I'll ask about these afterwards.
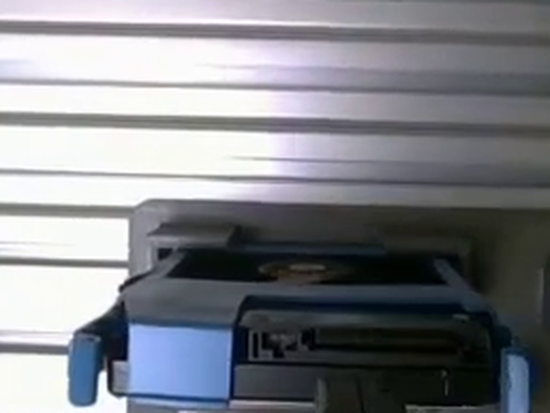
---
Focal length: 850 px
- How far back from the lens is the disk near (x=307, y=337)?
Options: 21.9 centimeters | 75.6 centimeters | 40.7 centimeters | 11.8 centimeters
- 21.9 centimeters
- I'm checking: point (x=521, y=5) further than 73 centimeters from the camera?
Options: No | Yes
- No
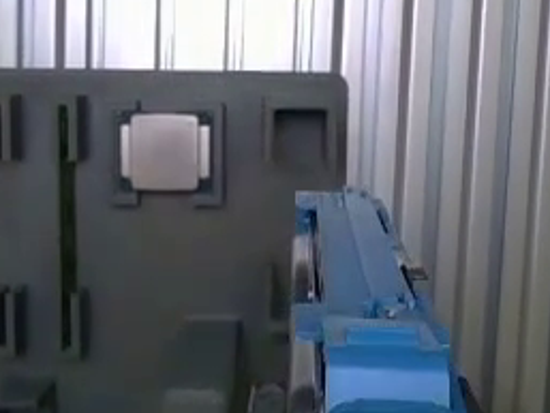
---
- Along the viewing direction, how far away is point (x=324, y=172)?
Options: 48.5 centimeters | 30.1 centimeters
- 48.5 centimeters
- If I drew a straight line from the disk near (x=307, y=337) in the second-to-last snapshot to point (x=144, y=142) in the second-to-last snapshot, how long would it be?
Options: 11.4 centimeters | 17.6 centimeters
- 17.6 centimeters
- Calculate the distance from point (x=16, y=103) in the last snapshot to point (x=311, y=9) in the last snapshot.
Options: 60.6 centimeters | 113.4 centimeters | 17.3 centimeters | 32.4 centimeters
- 17.3 centimeters
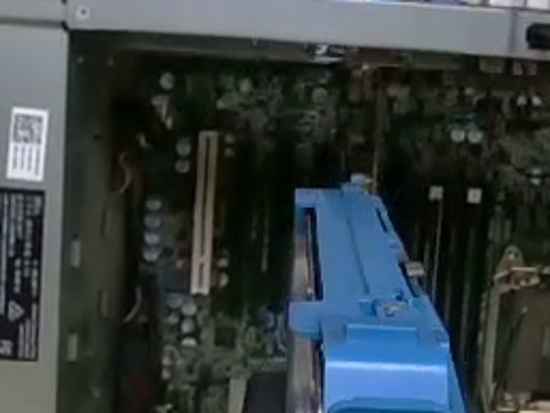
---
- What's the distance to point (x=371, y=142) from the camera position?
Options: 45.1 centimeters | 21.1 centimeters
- 45.1 centimeters
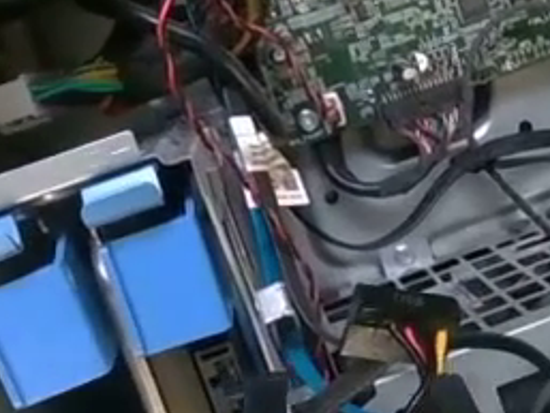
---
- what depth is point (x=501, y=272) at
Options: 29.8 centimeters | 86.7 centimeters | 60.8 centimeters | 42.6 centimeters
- 29.8 centimeters
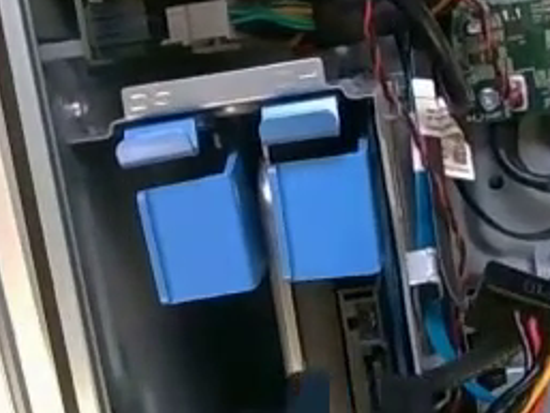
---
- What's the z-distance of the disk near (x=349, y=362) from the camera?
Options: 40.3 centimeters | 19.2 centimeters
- 19.2 centimeters
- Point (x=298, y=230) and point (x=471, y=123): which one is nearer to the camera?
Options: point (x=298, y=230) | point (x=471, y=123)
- point (x=298, y=230)
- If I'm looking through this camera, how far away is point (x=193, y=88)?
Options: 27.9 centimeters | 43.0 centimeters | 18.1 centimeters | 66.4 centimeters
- 18.1 centimeters
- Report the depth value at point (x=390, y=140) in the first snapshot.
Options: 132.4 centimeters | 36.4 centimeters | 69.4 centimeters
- 36.4 centimeters
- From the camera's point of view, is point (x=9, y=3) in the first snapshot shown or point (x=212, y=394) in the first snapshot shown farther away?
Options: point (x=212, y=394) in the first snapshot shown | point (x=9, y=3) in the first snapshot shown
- point (x=9, y=3) in the first snapshot shown
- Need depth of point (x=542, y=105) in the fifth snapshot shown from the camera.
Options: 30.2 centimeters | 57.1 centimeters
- 30.2 centimeters
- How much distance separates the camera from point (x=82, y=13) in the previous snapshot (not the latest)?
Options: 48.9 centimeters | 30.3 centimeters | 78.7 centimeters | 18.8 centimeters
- 30.3 centimeters
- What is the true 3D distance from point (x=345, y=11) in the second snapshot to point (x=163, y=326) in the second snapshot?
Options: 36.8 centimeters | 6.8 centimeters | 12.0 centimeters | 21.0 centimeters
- 21.0 centimeters
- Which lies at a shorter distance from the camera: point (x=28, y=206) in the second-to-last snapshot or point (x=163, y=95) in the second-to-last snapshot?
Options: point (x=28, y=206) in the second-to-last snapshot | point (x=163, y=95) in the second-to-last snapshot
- point (x=28, y=206) in the second-to-last snapshot
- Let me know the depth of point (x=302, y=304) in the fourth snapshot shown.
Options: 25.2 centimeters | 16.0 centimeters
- 25.2 centimeters
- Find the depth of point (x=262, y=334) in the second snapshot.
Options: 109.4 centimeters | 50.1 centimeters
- 50.1 centimeters
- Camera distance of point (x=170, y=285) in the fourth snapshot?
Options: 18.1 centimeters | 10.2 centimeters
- 18.1 centimeters
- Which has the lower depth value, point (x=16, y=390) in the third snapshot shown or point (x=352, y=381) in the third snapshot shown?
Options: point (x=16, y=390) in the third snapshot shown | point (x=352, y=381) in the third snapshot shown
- point (x=352, y=381) in the third snapshot shown
